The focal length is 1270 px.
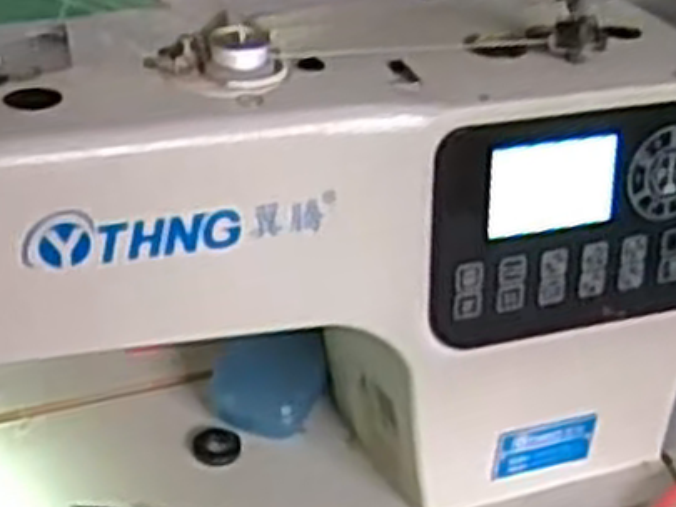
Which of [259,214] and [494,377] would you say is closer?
[259,214]

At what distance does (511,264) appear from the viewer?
1.816 feet

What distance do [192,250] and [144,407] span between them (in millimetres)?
220

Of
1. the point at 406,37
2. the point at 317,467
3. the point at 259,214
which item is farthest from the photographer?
the point at 317,467

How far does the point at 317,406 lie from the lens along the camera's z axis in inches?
27.48

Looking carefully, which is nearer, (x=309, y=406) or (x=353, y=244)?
(x=353, y=244)

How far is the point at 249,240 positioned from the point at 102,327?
0.067 m

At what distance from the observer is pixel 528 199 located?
1.780 ft

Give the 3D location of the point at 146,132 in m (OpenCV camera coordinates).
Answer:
(-0.072, -0.046, 0.481)

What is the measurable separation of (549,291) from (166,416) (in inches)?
9.30

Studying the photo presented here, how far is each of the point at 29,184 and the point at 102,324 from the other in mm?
70

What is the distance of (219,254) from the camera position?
50.5 centimetres

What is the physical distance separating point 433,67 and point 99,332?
178 millimetres

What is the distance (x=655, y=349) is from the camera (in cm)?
65.2

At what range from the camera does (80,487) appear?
0.638 m

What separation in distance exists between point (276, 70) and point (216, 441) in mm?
231

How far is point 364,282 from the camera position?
538mm

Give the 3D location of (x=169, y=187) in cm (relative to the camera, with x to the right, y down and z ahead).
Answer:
(-6.4, -2.5, 48.7)

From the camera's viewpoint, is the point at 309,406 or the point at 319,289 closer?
the point at 319,289

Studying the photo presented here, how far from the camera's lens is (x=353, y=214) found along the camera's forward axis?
52.0 centimetres

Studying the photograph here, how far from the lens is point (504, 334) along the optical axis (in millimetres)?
565

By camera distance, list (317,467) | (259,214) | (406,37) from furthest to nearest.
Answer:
(317,467)
(406,37)
(259,214)

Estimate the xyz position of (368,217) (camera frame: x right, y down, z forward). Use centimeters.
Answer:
(1.3, -1.5, 52.3)
